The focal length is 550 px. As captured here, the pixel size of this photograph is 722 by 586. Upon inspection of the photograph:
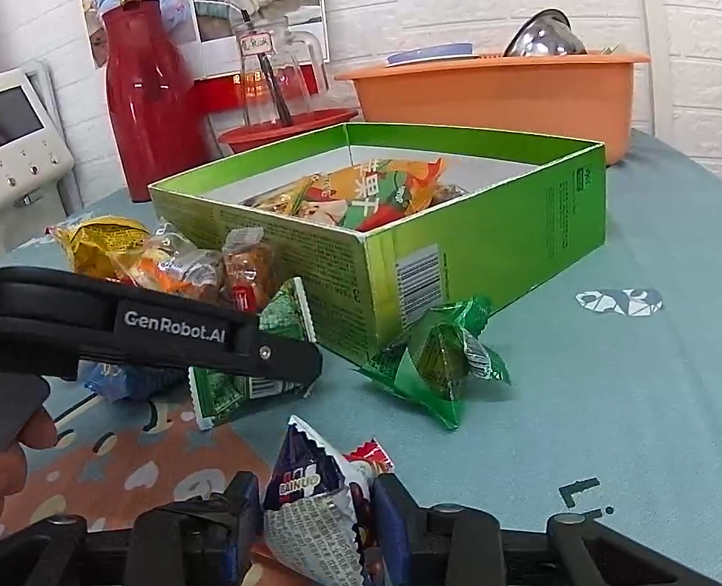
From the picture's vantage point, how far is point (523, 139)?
37.3 centimetres

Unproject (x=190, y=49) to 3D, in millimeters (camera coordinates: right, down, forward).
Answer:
(-247, -373, 748)

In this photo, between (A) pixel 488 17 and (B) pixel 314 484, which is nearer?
(B) pixel 314 484

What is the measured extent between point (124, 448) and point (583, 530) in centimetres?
21.0

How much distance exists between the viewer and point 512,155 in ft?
1.269

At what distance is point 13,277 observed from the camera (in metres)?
0.122

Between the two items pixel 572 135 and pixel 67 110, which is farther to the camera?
pixel 67 110

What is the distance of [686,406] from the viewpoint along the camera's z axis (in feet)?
0.639

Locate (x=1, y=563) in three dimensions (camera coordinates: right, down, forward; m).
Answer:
(-0.055, 0.040, 0.063)

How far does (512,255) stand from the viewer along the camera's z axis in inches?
11.15

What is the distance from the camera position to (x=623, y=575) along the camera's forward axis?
0.071 metres

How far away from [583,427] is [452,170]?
0.938 ft

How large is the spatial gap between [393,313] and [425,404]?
4.3 cm

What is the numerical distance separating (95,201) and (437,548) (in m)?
0.986

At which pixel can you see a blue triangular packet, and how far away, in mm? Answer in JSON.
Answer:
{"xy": [316, 513], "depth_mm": 117}

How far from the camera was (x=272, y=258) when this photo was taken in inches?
10.91

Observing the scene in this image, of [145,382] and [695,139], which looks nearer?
[145,382]

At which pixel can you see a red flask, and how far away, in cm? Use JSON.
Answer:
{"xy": [149, 98], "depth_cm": 68.5}

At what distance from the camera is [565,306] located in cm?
28.4
